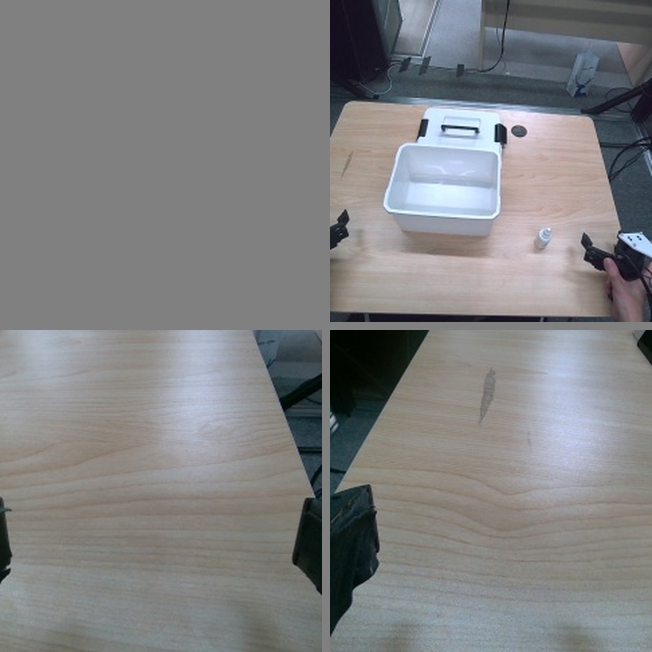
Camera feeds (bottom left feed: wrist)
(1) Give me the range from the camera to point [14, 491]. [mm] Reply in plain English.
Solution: Close to 152 millimetres.
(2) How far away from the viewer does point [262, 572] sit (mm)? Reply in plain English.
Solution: Point [262, 572] sits about 125 millimetres away.
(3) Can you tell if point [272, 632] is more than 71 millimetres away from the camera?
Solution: yes
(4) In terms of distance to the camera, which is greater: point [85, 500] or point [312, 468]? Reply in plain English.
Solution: Point [312, 468] sits farther back.
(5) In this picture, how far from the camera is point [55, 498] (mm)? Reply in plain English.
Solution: Looks like 150 millimetres.
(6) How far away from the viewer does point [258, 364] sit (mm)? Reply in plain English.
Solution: The camera is 246 millimetres from point [258, 364].
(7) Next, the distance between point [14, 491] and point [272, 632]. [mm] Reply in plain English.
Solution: Looks like 137 millimetres.
